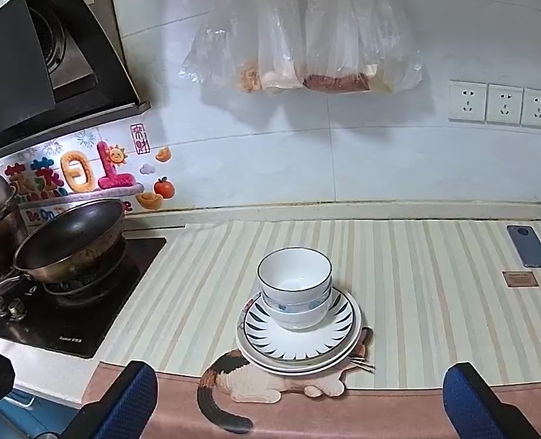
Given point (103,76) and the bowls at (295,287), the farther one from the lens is point (103,76).
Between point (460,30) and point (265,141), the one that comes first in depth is point (460,30).
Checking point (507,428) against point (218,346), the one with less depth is point (507,428).
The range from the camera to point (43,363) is 23.8 inches.
